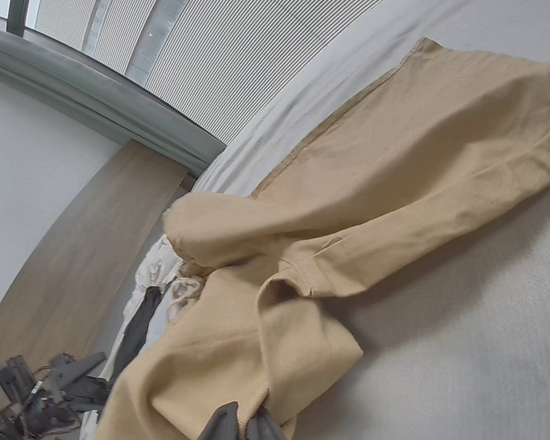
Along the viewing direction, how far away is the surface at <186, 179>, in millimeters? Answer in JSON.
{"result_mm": 1414}

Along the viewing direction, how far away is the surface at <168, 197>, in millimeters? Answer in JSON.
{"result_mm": 1238}

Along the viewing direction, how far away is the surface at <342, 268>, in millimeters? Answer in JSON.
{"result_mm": 109}

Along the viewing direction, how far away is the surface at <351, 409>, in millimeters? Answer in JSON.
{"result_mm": 93}

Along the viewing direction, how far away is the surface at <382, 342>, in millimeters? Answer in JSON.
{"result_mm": 107}

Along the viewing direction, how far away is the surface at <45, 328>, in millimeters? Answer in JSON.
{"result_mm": 581}

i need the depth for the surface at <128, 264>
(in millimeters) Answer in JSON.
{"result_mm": 916}

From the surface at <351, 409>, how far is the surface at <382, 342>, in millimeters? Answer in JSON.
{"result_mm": 36}

